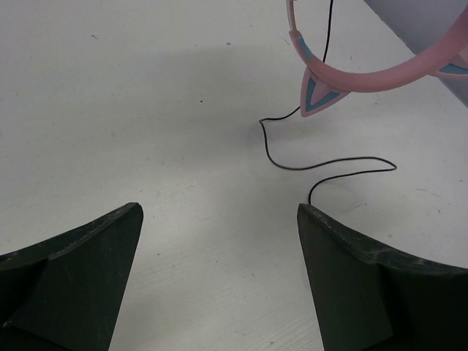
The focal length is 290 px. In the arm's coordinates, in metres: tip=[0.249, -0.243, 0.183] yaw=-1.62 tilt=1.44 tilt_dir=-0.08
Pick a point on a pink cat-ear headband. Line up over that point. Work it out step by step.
Pink cat-ear headband: pixel (327, 84)
Going straight down, the gripper lands at: (184, 279)
Gap right in the picture ≈ 0.108 m
Gap up in the picture ≈ 0.154 m
Picture right, in the arm's axes = (cos(yaw), sin(yaw)) = (cos(-1.62), sin(-1.62)) = (-0.049, -0.999)
Picture up, in the arm's axes = (-sin(yaw), cos(yaw)) = (0.999, -0.049)
Move = gap right · picture right + gap up · picture up = 0.108 · (-0.049, -0.999) + 0.154 · (0.999, -0.049) = (0.149, -0.115) m
Target = tip + move = (0.249, -0.243) + (0.149, -0.115) = (0.398, -0.358) m
Length of the move = √(0.149² + (-0.115)²) = 0.188 m
Lined up to begin with (within 0.02 m)? 0.188 ≥ 0.02, so no
